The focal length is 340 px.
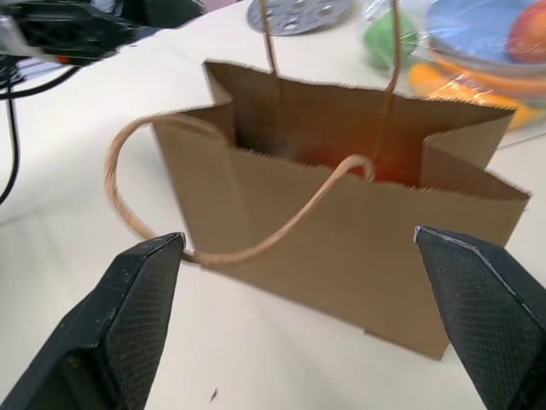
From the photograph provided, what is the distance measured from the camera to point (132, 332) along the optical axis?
66mm

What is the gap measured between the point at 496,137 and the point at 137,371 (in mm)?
211

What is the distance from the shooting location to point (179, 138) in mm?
196

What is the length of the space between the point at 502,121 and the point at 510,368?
165mm

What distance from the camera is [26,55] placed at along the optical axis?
232 millimetres

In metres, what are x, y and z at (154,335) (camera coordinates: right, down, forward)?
(-0.026, 0.030, 0.077)

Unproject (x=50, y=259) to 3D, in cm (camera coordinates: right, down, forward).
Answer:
(-21.3, 5.3, 32.4)

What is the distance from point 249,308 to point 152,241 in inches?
7.76

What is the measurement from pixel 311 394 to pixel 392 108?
194 millimetres

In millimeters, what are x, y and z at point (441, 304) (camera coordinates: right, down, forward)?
(46, 26, 88)

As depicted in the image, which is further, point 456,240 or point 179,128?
point 179,128

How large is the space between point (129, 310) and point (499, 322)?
2.88 inches

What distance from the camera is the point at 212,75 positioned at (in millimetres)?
252

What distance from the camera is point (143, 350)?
0.231 feet

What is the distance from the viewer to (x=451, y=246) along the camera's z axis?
0.084 meters

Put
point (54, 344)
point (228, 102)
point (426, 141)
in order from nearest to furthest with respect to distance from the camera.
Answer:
point (54, 344), point (426, 141), point (228, 102)

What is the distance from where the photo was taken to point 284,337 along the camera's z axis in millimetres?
251

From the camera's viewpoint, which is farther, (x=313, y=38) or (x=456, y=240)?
(x=313, y=38)

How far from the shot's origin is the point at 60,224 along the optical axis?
1.136 ft

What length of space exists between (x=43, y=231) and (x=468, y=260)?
1.267 feet

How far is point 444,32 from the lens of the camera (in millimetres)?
397

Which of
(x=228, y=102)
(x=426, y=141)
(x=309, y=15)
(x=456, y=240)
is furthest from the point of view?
(x=309, y=15)

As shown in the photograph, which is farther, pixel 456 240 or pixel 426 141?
pixel 426 141
